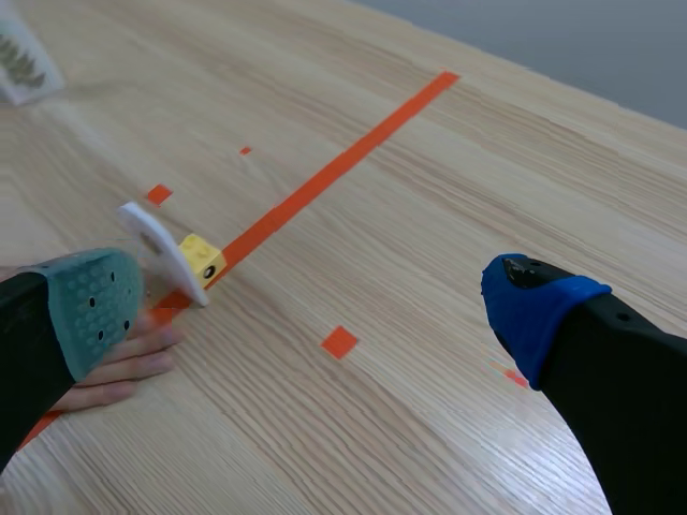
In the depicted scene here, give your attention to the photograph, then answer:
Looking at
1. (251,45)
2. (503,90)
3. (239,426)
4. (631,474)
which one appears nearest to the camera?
(631,474)

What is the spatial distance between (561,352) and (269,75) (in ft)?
1.535

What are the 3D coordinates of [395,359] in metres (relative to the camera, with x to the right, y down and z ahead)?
(0.031, 0.071, 0.286)

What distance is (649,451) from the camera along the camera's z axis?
0.213 ft

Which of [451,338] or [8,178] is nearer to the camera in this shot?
[451,338]

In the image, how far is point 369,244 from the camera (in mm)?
340

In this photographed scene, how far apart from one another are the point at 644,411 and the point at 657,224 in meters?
0.355

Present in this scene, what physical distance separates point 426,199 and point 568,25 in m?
0.556

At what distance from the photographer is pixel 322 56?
493mm

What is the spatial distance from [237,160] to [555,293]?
14.16 inches

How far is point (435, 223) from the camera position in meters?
0.351

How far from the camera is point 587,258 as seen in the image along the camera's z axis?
0.330m

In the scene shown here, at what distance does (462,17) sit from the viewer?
0.766 m

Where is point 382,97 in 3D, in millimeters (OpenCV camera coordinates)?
(35, -169, 449)

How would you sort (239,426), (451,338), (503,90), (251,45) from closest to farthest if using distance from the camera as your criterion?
(239,426) → (451,338) → (503,90) → (251,45)

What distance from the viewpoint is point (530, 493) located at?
24.0 cm

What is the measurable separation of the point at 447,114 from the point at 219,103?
0.789ft

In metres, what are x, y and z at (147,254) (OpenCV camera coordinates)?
(-0.163, 0.000, 0.337)

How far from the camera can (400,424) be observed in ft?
0.861

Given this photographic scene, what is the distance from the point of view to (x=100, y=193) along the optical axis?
377 mm

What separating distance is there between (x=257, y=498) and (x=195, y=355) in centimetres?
10.1

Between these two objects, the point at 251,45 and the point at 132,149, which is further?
the point at 251,45

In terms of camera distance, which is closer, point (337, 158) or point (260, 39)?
point (337, 158)
